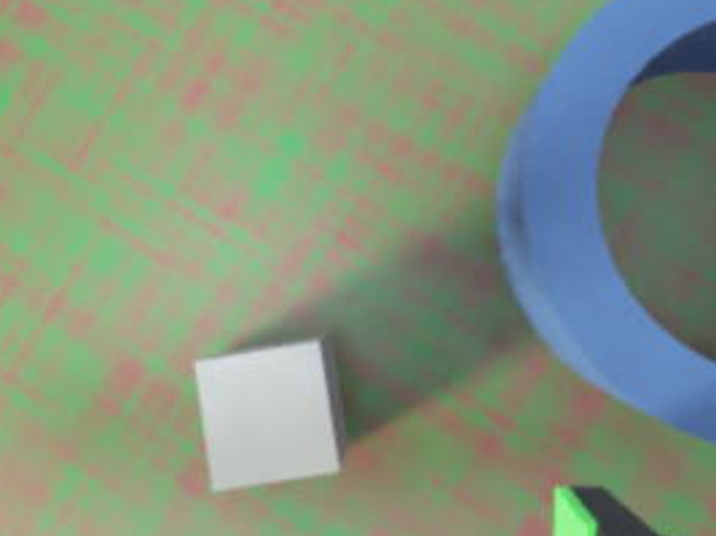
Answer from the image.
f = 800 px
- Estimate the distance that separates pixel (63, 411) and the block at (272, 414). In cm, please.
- about 7 cm
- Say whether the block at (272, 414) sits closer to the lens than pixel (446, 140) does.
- yes
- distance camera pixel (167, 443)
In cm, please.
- about 22 cm
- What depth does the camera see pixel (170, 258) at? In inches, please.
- about 9 in
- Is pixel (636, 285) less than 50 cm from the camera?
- yes
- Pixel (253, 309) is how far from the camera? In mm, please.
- about 216 mm
